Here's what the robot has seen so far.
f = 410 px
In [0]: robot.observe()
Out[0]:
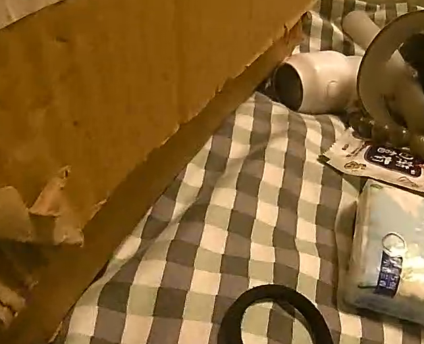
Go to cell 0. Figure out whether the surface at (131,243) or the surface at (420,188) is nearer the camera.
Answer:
The surface at (131,243).
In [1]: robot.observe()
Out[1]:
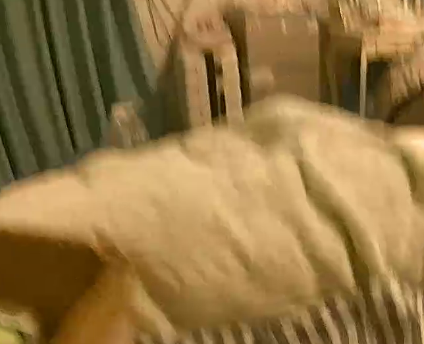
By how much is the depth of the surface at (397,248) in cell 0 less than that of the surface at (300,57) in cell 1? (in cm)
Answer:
184.5cm.
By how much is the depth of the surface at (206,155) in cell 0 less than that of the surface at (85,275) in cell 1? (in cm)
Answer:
6.4cm.
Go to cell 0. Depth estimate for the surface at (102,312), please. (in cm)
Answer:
13.7cm.
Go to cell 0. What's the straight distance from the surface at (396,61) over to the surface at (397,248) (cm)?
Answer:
13.4cm.
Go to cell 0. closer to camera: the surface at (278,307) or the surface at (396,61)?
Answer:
The surface at (278,307).
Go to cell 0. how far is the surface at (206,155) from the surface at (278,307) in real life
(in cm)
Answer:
8.5cm.
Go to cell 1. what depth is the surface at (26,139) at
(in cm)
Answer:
202.2cm.
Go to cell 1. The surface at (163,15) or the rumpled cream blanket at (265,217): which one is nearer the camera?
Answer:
The rumpled cream blanket at (265,217).
